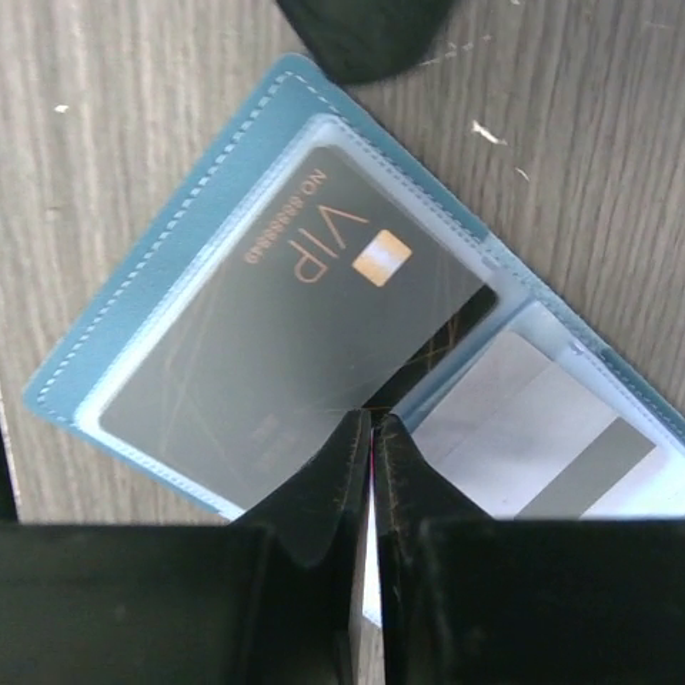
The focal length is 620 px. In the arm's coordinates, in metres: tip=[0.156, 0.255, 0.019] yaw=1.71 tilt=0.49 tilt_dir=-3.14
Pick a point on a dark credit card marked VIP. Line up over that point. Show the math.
Dark credit card marked VIP: pixel (336, 288)
Going straight down, the gripper lands at: (366, 402)
Error right in the image ≈ -0.006 m
Error up in the image ≈ 0.034 m
Image right, in the arm's axes = (cos(yaw), sin(yaw)) = (cos(1.71), sin(1.71)) = (-0.139, 0.990)
Image up, in the arm's axes = (-sin(yaw), cos(yaw)) = (-0.990, -0.139)
Move = error right * image right + error up * image up = -0.006 * (-0.139, 0.990) + 0.034 * (-0.990, -0.139) = (-0.033, -0.011) m
Goal = tip + move = (0.156, 0.255) + (-0.033, -0.011) = (0.123, 0.244) m
Distance to move = sqrt((-0.033)^2 + (-0.011)^2) = 0.035 m
Lined up to begin with (within 0.02 m)? 0.035 >= 0.02, so no
